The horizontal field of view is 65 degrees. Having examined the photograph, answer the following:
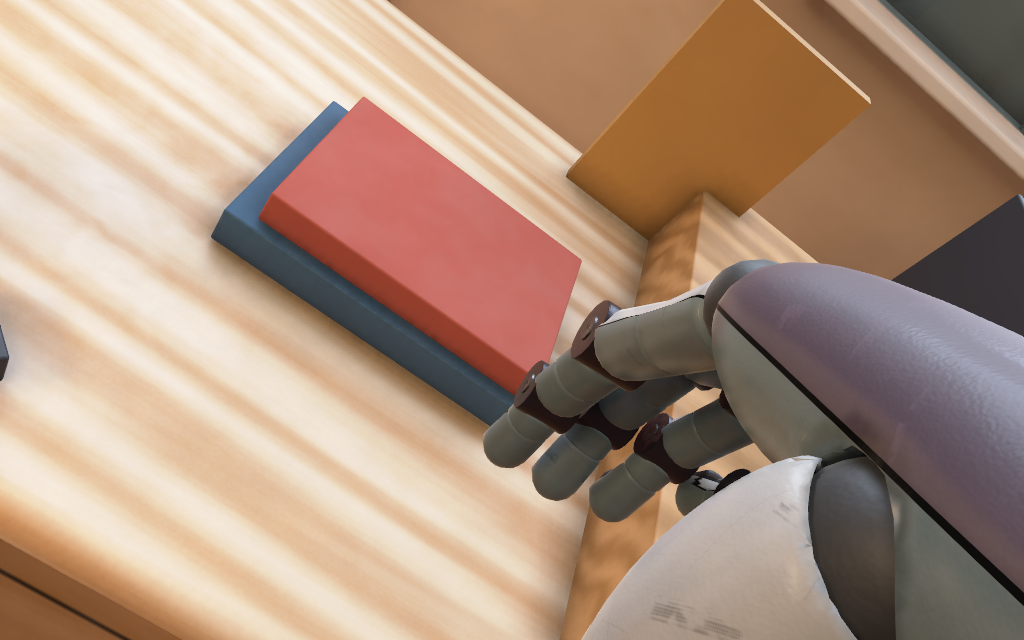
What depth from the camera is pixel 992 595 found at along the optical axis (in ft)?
0.203

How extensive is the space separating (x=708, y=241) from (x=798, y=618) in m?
0.743

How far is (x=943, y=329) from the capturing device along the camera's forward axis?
8.7 cm

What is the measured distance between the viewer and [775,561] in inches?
3.06

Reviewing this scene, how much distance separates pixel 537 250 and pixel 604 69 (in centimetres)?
98.1

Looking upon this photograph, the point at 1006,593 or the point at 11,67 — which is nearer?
the point at 1006,593

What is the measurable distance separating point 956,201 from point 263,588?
4.958 feet

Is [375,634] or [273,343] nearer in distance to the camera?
[375,634]

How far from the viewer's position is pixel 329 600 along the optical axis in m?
0.467

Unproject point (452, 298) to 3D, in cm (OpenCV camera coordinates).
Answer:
(-4.3, -1.6, 58.1)

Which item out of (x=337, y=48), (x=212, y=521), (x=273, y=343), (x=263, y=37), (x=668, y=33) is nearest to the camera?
(x=212, y=521)

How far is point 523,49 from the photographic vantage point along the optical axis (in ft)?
5.118

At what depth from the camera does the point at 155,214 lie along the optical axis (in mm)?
550

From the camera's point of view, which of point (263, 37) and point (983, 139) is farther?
point (983, 139)

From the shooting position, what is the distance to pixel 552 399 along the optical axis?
0.650ft

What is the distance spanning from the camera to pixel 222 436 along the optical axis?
48.6 cm

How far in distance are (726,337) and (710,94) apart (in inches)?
28.72

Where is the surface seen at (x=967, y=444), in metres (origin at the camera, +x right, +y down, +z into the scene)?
(0.040, 0.011, 0.071)

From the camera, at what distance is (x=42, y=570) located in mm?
1071

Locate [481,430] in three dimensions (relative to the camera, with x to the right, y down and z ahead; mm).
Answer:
(-23, 83, 608)

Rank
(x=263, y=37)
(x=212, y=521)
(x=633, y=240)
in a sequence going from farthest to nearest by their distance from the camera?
(x=633, y=240), (x=263, y=37), (x=212, y=521)

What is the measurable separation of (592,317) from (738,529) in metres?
0.107

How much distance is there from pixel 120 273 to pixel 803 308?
496mm
